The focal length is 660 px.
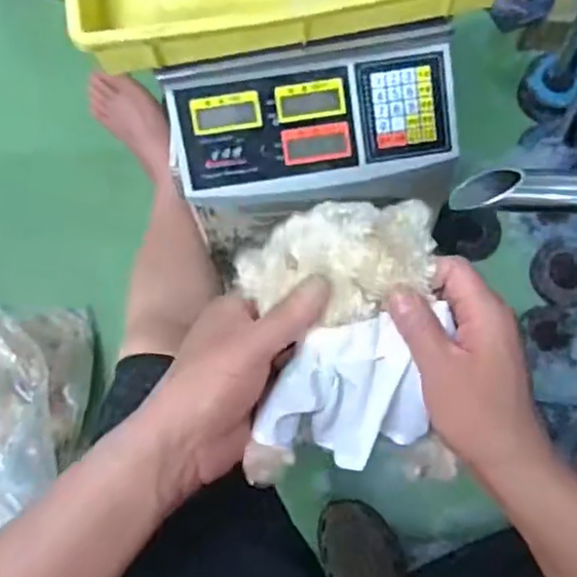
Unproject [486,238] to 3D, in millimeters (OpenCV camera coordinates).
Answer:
(317, -79, 1024)

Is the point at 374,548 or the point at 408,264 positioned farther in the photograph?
the point at 374,548

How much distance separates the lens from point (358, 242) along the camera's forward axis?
1.243ft

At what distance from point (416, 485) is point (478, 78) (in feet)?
2.26

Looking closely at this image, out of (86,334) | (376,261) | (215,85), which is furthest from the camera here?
(86,334)

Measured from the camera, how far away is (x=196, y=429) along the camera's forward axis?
0.37m

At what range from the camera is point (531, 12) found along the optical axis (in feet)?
3.42

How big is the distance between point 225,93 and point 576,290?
638mm

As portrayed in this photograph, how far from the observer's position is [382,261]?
378mm

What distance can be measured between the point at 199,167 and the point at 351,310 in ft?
0.95

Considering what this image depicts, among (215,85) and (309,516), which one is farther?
(309,516)

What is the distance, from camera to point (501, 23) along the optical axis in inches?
41.65

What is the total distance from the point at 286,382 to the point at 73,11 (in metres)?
0.34

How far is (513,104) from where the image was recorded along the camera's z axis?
109.8cm

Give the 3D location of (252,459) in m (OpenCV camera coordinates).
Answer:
(-0.020, 0.102, 0.397)

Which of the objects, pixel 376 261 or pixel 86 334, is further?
pixel 86 334

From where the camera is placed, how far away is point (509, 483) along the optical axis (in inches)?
13.81

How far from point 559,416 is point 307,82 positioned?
60.7 cm

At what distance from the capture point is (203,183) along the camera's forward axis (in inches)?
24.22

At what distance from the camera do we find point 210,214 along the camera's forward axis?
0.76m

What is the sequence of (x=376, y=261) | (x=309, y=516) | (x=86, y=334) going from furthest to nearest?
(x=86, y=334), (x=309, y=516), (x=376, y=261)

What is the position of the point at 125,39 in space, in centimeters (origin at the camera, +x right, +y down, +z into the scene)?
(-12.7, -19.8, 52.5)

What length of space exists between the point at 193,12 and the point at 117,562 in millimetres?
446
